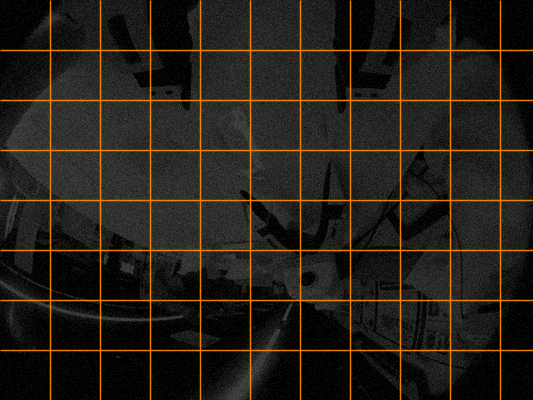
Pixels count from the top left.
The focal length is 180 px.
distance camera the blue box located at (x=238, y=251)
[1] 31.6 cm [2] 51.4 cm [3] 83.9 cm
[2] 51.4 cm

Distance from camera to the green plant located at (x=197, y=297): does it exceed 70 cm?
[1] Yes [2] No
[2] No

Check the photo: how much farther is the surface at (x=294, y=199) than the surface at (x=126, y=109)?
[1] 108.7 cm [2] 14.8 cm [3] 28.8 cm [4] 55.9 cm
[2] 14.8 cm

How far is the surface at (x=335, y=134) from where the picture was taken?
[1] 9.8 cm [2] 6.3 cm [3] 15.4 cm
[3] 15.4 cm

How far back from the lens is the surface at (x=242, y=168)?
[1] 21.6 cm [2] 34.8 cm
[1] 21.6 cm

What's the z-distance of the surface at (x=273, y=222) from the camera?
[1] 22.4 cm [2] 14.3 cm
[1] 22.4 cm

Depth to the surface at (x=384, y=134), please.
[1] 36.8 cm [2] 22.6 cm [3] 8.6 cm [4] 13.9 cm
[4] 13.9 cm

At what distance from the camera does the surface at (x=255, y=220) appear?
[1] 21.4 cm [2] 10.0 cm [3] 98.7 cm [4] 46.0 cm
[1] 21.4 cm

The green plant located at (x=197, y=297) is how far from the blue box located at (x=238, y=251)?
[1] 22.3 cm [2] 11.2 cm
[1] 22.3 cm

